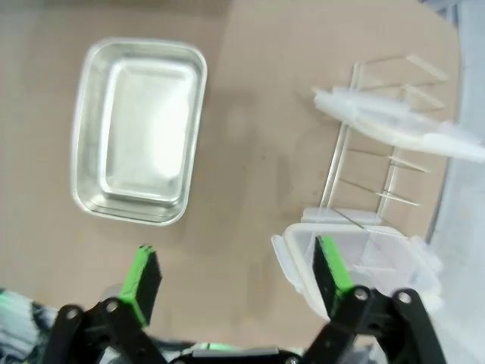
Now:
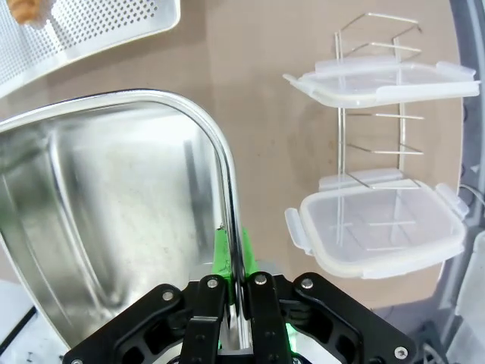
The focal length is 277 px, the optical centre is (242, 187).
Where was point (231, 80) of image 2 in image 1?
[237, 78]
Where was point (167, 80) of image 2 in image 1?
[165, 55]
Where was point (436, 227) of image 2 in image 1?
[414, 278]
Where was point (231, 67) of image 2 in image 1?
[241, 64]
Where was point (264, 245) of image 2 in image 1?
[223, 267]
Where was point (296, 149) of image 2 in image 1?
[285, 171]
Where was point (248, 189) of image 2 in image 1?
[221, 203]
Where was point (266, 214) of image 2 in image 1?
[234, 234]
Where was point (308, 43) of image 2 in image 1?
[327, 65]
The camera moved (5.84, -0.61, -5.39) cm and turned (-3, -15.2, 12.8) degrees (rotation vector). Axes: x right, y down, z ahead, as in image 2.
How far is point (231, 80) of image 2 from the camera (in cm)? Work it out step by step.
Match in image 1: (237, 78)
Lens distortion: too large to triangulate
Estimated depth: about 34.8 cm
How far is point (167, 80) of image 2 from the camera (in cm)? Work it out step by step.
Match in image 1: (165, 55)
Lens distortion: too large to triangulate
Estimated depth: about 35.5 cm
